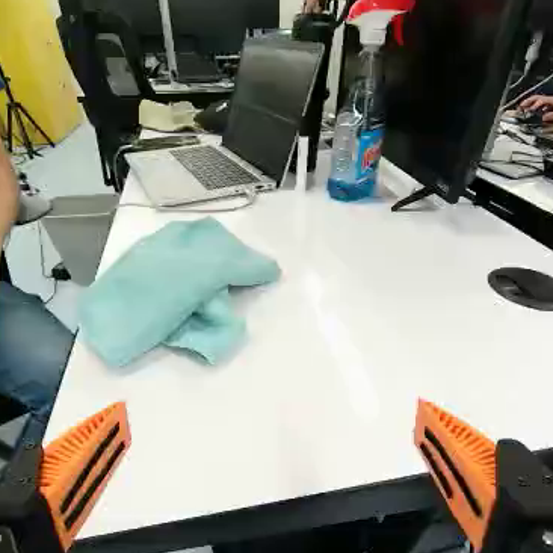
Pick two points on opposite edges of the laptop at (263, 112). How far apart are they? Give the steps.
True size ≈ 34.1 cm
Opposite edges: (166, 206), (322, 56)
Size in the image = √((322 − 166)² + (206 − 56)²) = 216 px
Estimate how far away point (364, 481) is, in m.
0.24
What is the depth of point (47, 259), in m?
2.02
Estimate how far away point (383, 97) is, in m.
0.55
